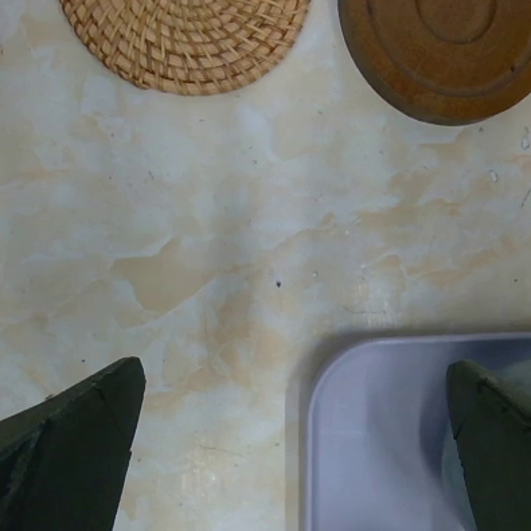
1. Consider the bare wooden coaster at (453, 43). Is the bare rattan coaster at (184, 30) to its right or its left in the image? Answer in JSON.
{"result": "left"}
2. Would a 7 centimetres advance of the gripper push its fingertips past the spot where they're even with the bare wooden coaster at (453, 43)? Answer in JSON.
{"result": false}
